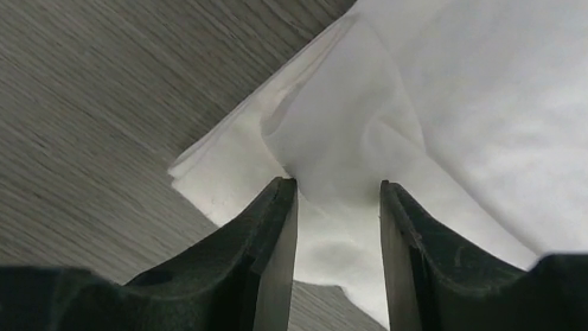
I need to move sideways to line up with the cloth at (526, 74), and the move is 2.6 in to the right.
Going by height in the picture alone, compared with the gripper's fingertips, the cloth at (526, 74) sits higher.
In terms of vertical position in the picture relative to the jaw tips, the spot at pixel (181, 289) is further down.
